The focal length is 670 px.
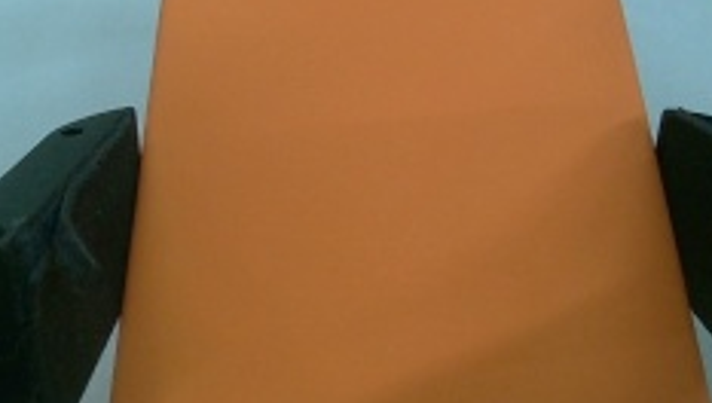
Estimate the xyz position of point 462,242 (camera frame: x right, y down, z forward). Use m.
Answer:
(0.013, 0.005, 0.084)

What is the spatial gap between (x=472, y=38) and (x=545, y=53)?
1.0 cm

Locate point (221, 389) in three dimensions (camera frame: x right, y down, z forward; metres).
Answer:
(-0.016, 0.022, 0.078)

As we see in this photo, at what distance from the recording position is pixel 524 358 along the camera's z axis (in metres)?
0.08

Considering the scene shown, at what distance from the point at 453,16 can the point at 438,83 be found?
11 mm

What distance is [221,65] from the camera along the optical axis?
9.1 cm

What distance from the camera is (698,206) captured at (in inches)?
3.36

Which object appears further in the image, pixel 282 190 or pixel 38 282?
pixel 282 190

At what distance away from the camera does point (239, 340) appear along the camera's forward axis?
80mm

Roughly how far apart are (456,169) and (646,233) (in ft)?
0.08

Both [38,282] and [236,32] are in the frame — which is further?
[236,32]

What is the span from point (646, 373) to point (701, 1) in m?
0.37

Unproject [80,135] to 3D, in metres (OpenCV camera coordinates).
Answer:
(-0.035, -0.008, 0.082)

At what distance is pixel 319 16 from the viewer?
0.09 m

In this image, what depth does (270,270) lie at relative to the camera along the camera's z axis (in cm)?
8.2

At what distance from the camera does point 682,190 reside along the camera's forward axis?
88 millimetres

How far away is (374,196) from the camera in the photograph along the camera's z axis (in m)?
0.09

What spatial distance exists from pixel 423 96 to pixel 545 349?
0.117 ft

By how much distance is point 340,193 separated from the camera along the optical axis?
8.5 centimetres

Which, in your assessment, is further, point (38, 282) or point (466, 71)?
point (466, 71)
